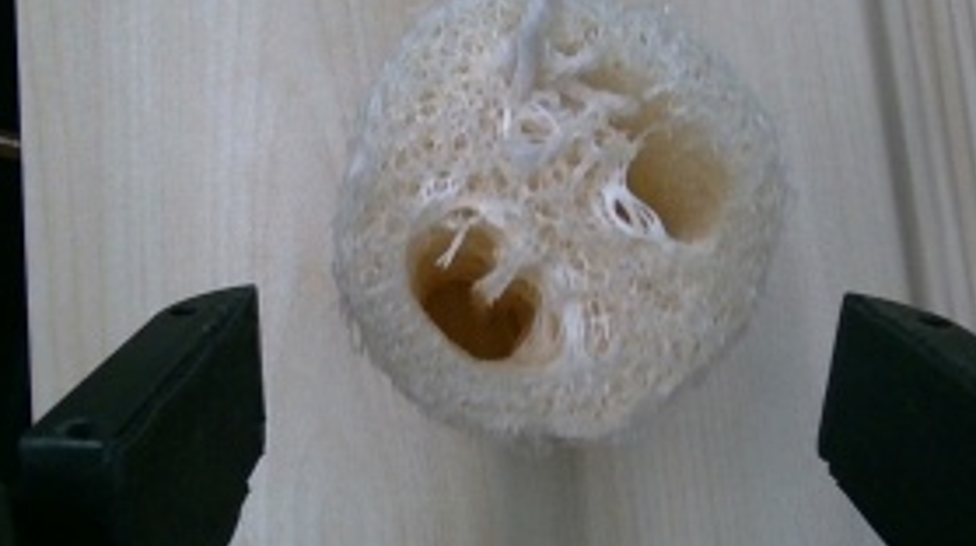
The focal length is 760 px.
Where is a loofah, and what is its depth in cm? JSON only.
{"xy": [557, 215], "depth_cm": 10.1}
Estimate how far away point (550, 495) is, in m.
0.17
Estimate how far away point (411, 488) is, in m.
0.18
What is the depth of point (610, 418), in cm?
10.1
